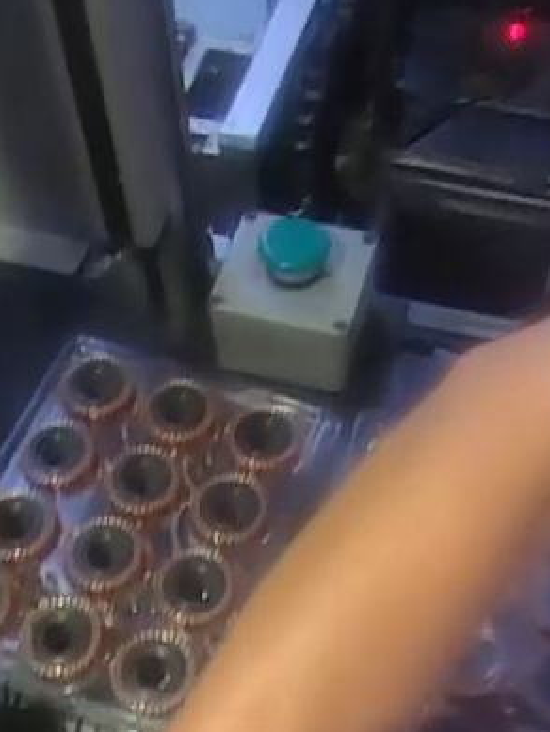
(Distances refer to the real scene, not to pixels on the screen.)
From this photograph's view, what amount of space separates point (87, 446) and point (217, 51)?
0.335m

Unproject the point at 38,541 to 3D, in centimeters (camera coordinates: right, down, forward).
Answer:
(-11.3, 8.4, 50.8)

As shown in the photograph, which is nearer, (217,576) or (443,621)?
(443,621)

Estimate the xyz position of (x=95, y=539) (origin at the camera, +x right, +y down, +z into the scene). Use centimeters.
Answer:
(-8.6, 8.3, 50.8)

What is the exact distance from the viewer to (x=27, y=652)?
0.476 m

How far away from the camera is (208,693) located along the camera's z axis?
33.7 cm

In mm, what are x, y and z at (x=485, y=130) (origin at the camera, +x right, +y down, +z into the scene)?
(180, -201, 933)

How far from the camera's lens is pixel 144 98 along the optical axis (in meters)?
0.566

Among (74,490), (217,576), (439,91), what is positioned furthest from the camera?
(439,91)

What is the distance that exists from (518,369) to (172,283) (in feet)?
1.100

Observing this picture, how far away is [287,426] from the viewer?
54.5cm

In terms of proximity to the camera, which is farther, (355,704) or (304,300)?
(304,300)

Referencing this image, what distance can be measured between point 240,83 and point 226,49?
3.6cm

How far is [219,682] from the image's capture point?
1.102 ft

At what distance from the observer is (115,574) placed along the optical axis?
0.497m

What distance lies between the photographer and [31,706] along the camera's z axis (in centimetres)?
48.3

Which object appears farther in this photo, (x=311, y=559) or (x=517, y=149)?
(x=517, y=149)

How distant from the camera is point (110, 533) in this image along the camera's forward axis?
1.673ft

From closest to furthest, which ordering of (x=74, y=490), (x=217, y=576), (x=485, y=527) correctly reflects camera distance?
(x=485, y=527)
(x=217, y=576)
(x=74, y=490)

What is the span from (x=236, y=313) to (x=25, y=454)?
0.135 metres

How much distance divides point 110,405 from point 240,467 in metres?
0.079

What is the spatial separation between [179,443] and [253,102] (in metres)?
0.351

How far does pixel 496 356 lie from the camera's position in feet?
1.146
